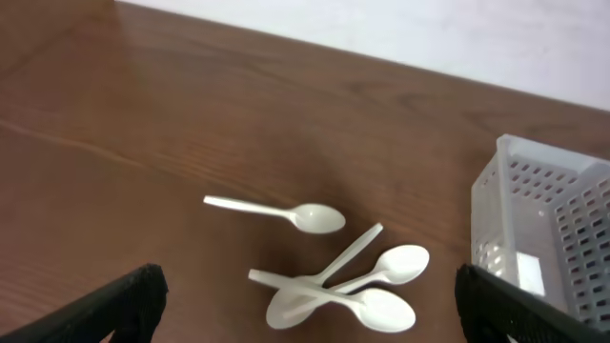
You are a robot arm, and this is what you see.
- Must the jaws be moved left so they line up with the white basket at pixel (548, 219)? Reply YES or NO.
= NO.
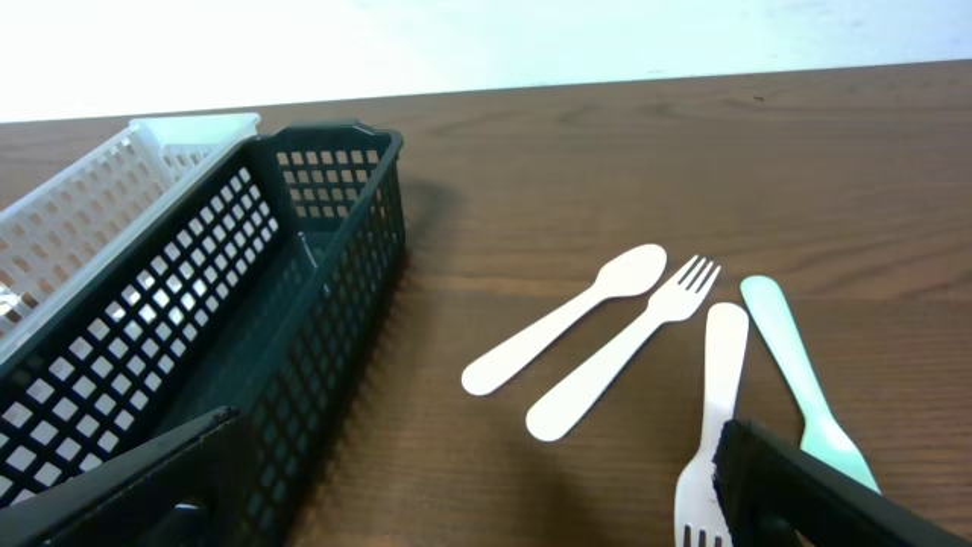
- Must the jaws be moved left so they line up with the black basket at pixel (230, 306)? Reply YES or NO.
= YES.
